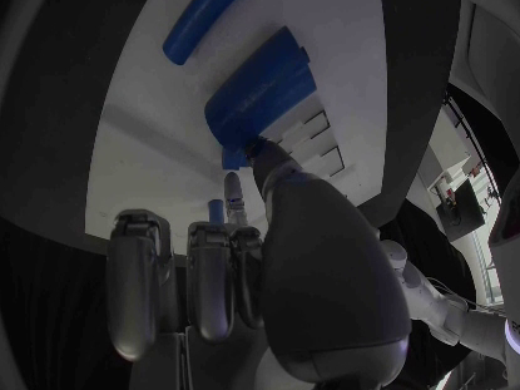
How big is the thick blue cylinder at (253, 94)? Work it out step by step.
Real span ≈ 6.2 cm
Edge pixels: (210, 129), (306, 52)
Span in the image = sqrt((306 - 210)^2 + (129 - 52)^2) = 123 px
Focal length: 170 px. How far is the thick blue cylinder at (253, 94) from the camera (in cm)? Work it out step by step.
Depth = focal length * real span / span in the image = 170 * 6.2 / 123 = 8.6 cm
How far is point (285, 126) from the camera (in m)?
0.131
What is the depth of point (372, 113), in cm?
14.2
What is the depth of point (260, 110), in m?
0.086
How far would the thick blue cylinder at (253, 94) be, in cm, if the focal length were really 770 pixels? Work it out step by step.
Depth = focal length * real span / span in the image = 770 * 6.2 / 123 = 38.8 cm
